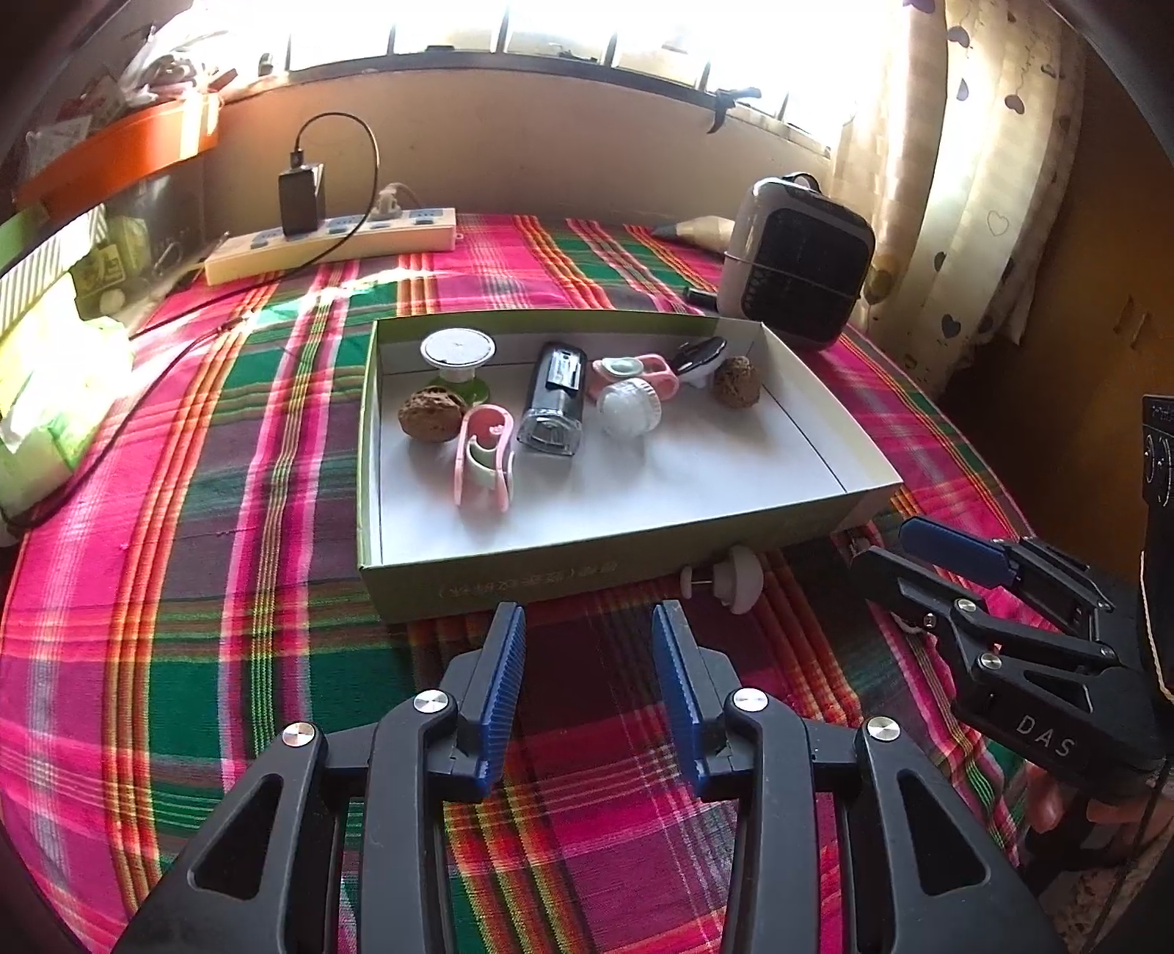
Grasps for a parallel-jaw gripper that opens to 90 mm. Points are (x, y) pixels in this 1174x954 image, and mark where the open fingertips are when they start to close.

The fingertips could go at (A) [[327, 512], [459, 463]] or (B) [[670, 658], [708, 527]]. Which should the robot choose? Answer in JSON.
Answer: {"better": "A", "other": "off_balance"}

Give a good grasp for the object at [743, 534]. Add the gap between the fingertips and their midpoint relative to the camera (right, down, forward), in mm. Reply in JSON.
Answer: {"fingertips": [[664, 520], [722, 661]], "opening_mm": 62, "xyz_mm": [39, 32, 163]}

